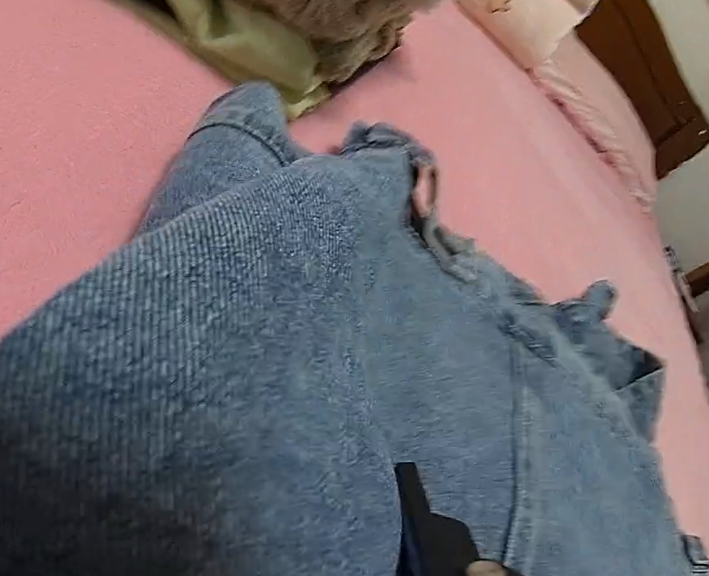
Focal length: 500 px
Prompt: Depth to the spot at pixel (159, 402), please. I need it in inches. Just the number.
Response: 2.9

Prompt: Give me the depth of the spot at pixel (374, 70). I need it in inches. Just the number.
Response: 15.2

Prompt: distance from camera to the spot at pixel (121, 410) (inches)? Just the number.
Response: 2.7

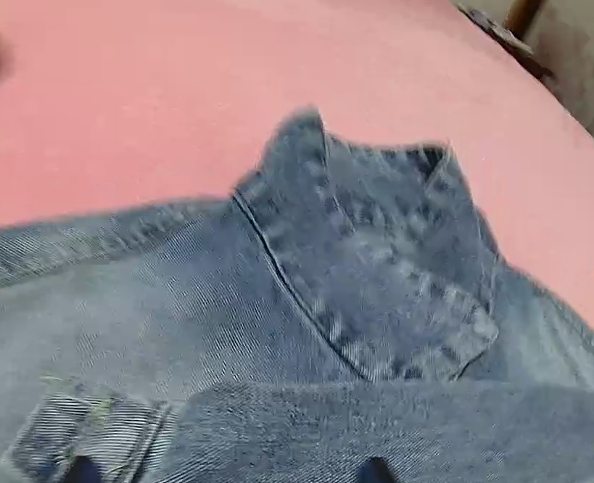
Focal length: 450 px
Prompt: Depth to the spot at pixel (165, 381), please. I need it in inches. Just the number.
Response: 5.9

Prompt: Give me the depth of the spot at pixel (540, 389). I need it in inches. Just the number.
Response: 8.2

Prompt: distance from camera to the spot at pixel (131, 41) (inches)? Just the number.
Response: 14.9

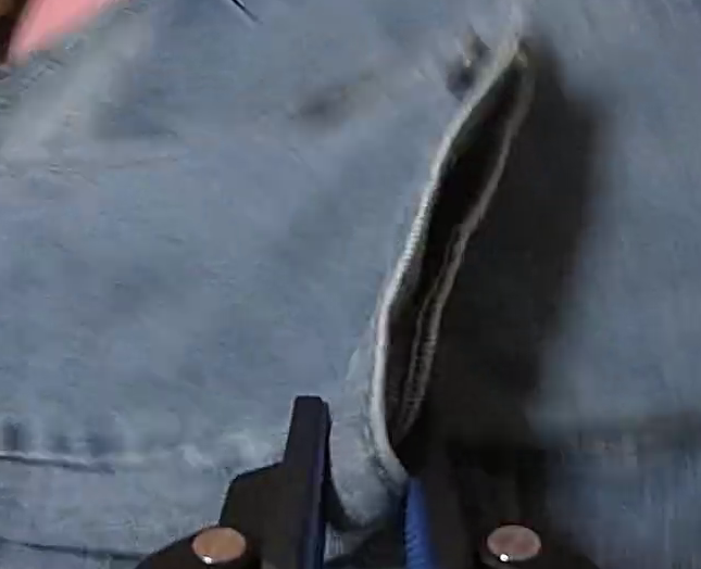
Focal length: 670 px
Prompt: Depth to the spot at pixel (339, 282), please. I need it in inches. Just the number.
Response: 7.2

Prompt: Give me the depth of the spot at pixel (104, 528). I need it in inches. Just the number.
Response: 7.5

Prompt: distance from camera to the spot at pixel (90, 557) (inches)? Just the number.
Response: 7.8

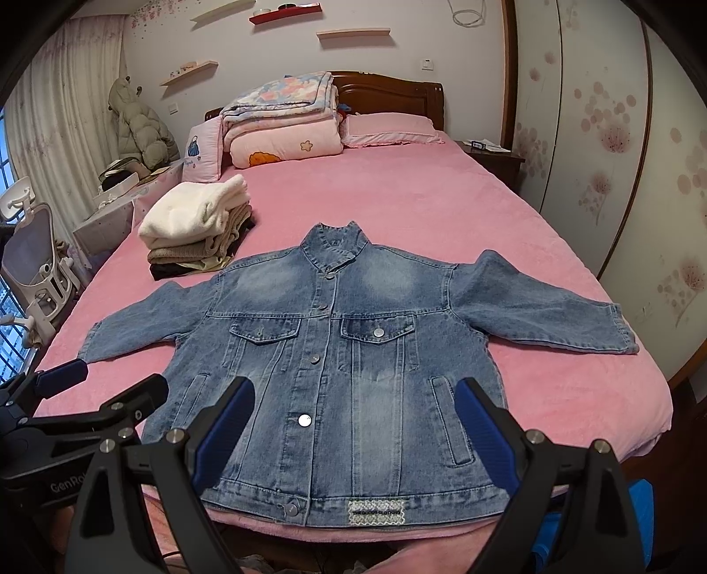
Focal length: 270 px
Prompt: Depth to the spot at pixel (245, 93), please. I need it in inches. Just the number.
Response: 43.9

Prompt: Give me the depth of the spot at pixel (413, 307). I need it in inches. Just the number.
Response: 19.0

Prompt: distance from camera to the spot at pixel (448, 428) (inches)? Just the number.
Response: 12.3

